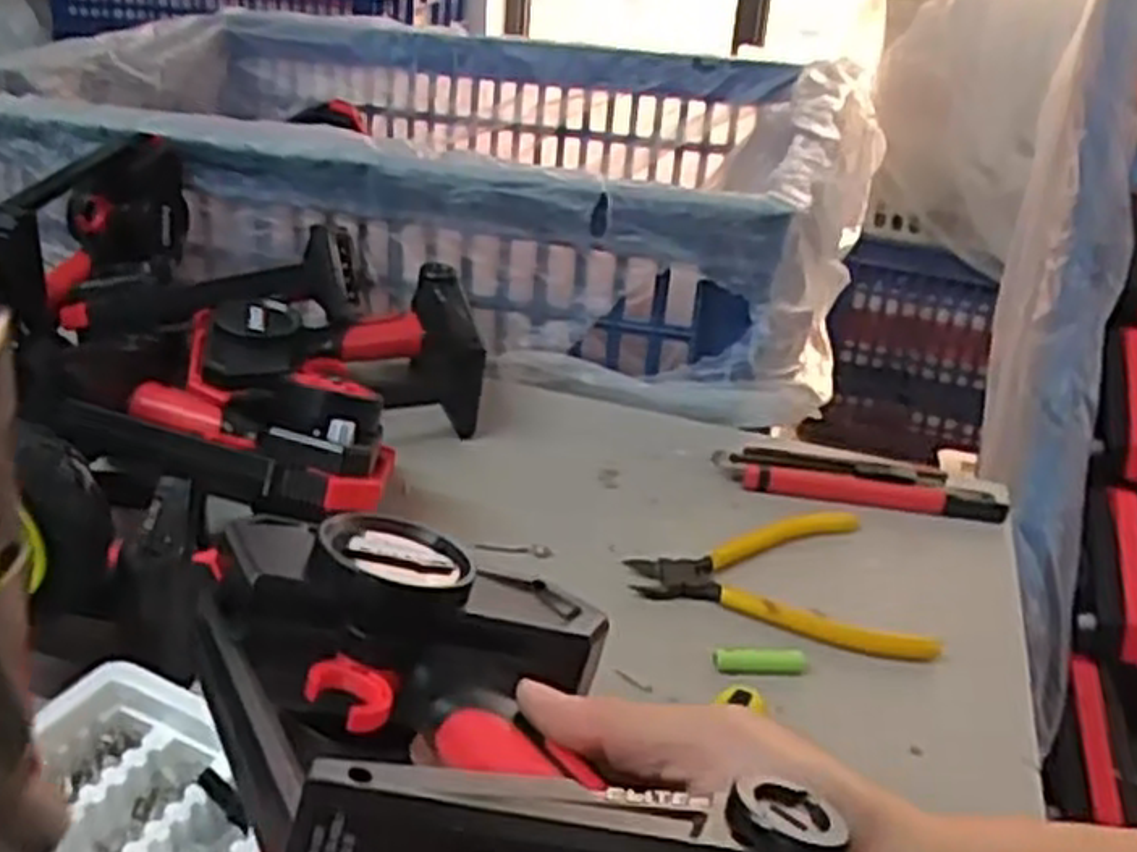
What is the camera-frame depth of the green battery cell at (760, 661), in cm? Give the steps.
Edge pixels: (712, 661), (807, 661)
Real size across the view ≈ 4.6 cm
Size in the image = 807 − 712 = 95 px
Focal length ≈ 1070 px
Depth = focal length × real size ÷ size in the image = 1070 × 4.6 ÷ 95 = 51.8 cm
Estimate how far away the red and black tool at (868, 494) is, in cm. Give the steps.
Edge pixels: (731, 474), (1007, 512)
Real size across the view ≈ 17.0 cm
Size in the image = √((1007 − 731)² + (512 − 474)²) = 279 px
Depth = focal length × real size ÷ size in the image = 1070 × 17.0 ÷ 279 = 65.2 cm
